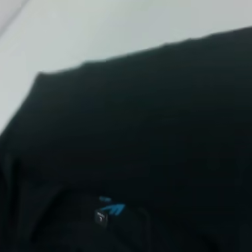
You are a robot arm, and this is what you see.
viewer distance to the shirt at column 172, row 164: 42.3cm
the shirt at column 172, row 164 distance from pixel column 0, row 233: 22.2cm
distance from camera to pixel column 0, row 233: 47.5cm
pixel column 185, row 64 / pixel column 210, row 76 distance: 5.4cm
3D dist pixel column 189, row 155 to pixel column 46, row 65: 42.8cm
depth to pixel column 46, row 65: 76.0cm
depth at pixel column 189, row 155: 42.1cm
